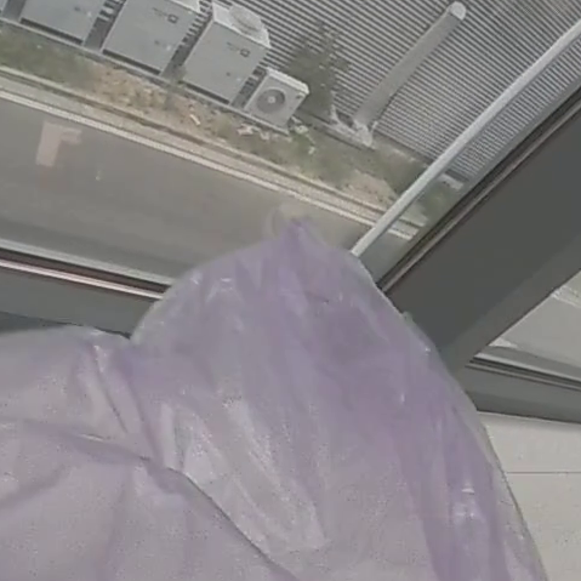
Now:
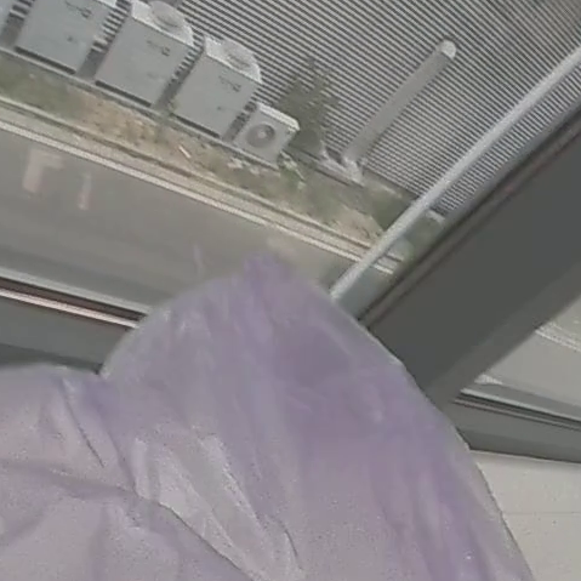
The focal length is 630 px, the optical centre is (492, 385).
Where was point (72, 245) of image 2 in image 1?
[105, 225]
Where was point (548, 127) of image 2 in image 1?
[556, 105]
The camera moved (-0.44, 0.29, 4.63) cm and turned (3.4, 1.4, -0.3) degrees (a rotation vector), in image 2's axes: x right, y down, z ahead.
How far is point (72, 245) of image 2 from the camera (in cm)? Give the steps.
Match in image 1: (105, 225)
Lens distortion: too large to triangulate
Depth by eye: about 59.9 cm
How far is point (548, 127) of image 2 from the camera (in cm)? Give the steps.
Match in image 1: (556, 105)
Lens distortion: too large to triangulate
Depth by eye: about 71.2 cm
